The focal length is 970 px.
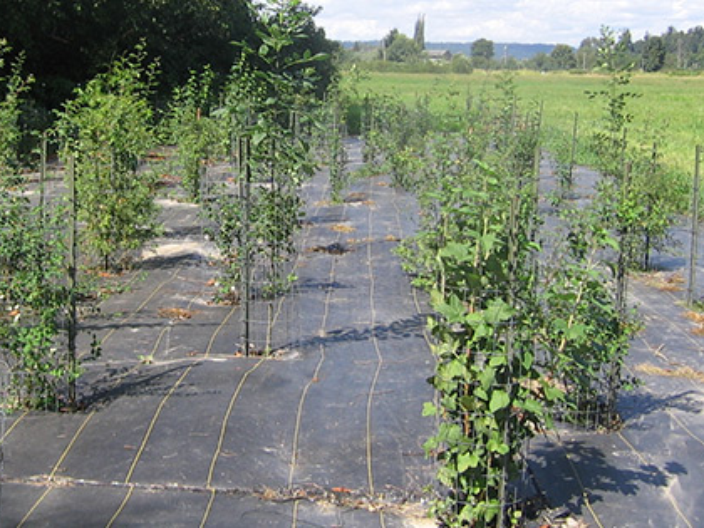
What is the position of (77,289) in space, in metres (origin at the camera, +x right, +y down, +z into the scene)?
(-1.75, 0.16, 6.07)

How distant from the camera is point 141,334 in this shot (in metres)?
7.67

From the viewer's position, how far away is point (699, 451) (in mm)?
5968

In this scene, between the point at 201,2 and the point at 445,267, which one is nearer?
the point at 445,267

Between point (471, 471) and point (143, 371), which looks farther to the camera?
point (143, 371)

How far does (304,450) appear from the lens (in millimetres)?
5652

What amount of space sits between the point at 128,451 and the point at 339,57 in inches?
1245

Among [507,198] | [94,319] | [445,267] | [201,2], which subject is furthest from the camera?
[201,2]

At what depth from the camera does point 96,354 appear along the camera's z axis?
20.1 ft

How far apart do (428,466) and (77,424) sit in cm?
211

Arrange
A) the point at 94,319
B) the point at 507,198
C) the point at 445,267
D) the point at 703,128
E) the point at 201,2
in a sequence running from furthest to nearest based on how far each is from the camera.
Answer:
the point at 703,128, the point at 201,2, the point at 94,319, the point at 507,198, the point at 445,267

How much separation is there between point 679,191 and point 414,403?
8.50 m

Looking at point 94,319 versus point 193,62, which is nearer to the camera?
point 94,319

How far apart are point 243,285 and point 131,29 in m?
18.3

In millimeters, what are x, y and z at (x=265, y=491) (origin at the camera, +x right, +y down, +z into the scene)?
(-455, 1201, 5101)

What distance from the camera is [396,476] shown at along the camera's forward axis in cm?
534

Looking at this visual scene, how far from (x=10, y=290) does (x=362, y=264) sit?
5334 mm

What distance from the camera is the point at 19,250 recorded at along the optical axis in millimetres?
5990

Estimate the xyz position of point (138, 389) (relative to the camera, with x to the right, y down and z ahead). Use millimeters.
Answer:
(-1422, 838, 6375)

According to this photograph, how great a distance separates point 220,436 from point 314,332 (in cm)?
237

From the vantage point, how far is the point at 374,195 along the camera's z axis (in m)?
16.0

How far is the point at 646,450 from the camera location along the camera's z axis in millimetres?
5945

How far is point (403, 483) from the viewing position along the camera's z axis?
5267mm
